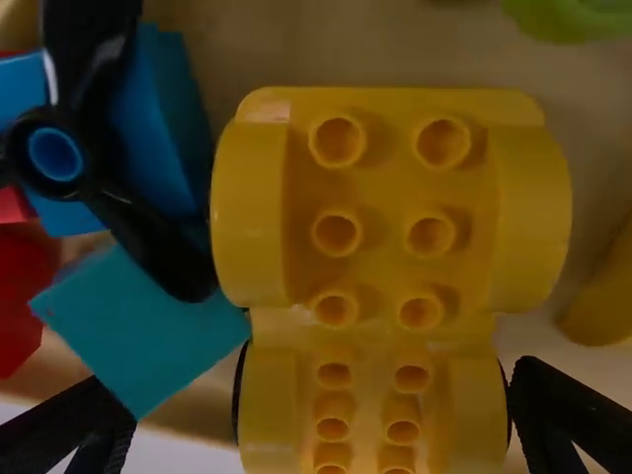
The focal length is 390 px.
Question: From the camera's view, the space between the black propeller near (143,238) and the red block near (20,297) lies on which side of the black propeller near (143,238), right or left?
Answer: left

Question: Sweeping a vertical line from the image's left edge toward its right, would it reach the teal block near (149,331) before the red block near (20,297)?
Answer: no

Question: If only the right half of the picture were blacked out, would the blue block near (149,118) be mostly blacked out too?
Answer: no

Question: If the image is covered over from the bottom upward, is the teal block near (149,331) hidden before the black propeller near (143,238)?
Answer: yes

